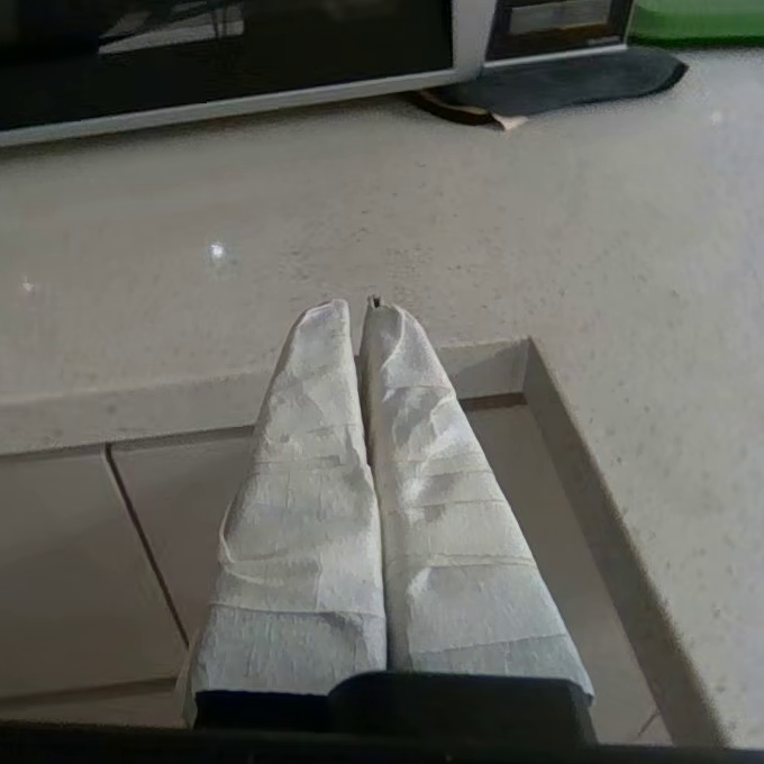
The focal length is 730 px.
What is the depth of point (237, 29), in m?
0.45
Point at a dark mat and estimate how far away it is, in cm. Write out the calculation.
Location: (548, 76)
Edge pixels: (435, 103), (687, 66)
Apparent span = sqrt((687 - 435)^2 + (103 - 66)^2) = 255 px
Actual span ≈ 18.2 cm
Depth = focal length * actual span / apparent span = 730 * 18.2 / 255 = 52.1 cm
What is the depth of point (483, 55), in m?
0.47
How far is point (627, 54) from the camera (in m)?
0.50
